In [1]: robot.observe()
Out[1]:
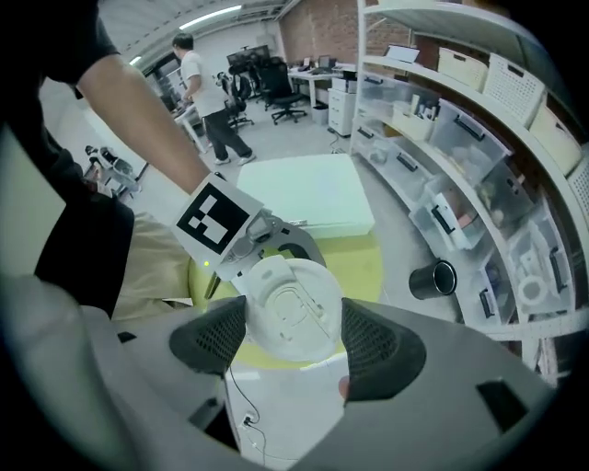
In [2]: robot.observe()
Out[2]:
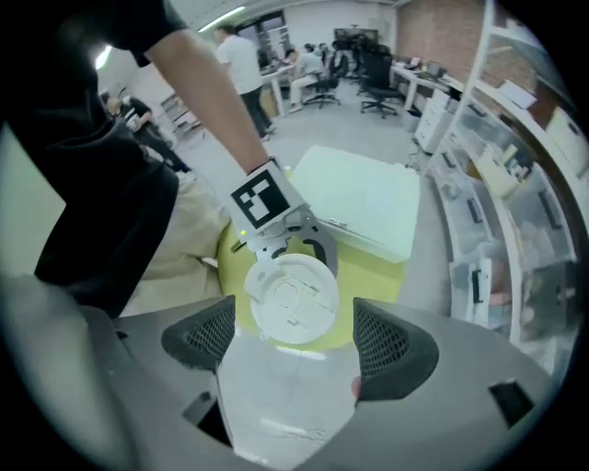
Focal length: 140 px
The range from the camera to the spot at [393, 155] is 52.2 inches.
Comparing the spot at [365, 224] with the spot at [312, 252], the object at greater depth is the spot at [312, 252].
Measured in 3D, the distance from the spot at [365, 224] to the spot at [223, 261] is 15.0 inches.
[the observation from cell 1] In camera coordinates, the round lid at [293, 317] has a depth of 3.6 inches.
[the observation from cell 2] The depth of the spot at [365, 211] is 11.2 inches.
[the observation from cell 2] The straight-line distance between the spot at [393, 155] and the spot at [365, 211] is 67.3 inches.
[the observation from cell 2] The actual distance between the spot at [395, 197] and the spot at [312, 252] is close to 9.5 inches.
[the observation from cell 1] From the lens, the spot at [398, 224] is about 40.5 inches away.
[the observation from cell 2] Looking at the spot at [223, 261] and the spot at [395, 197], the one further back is the spot at [223, 261].
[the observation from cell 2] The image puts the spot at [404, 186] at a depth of 11.2 inches.
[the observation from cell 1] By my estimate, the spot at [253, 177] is 14.4 inches from the camera.
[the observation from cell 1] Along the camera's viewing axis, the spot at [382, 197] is 46.1 inches out.
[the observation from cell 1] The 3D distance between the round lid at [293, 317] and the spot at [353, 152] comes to 73.5 inches.
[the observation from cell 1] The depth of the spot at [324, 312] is 3.7 inches.
